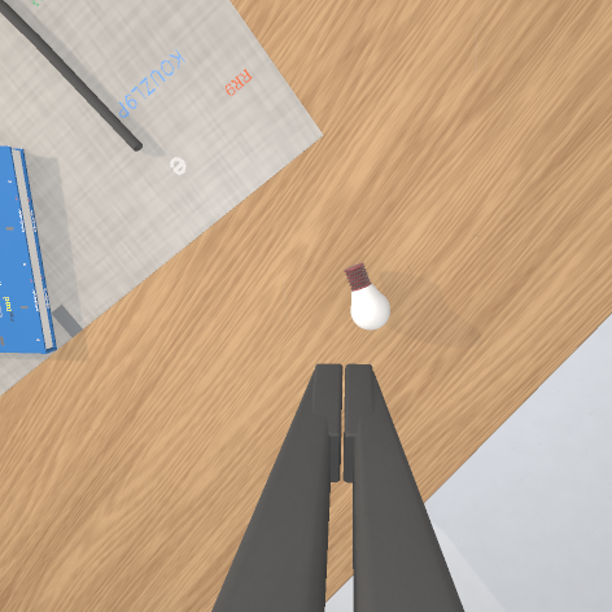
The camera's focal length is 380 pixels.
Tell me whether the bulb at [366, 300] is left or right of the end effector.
Easy: right.

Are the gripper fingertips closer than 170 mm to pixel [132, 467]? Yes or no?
no

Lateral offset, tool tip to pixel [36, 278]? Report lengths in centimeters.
It's 21.2 cm left.

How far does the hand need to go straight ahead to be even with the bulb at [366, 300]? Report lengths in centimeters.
Roughly 11.7 cm.

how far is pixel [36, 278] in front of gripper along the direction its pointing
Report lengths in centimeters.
I'd say 15.2 cm.

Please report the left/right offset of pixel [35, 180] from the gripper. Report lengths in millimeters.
That's 205 mm left.

